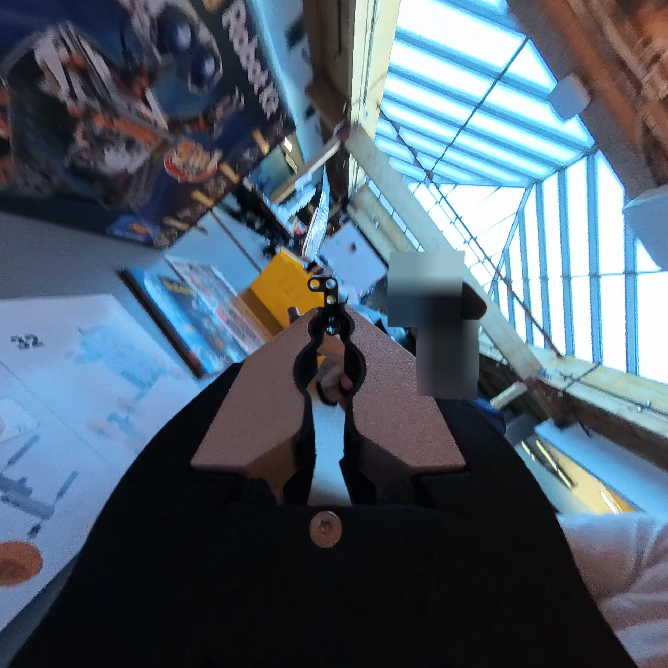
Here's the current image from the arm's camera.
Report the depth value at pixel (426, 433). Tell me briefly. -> 71 millimeters, roughly.
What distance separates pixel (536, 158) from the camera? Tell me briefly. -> Pixel (536, 158) sits about 4635 millimeters away.
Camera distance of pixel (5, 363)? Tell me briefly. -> Estimated at 132 millimeters.
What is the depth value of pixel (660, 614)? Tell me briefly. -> The depth is 245 millimeters.
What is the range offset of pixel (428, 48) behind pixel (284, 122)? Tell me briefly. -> Pixel (428, 48) is farther by 4128 millimeters.
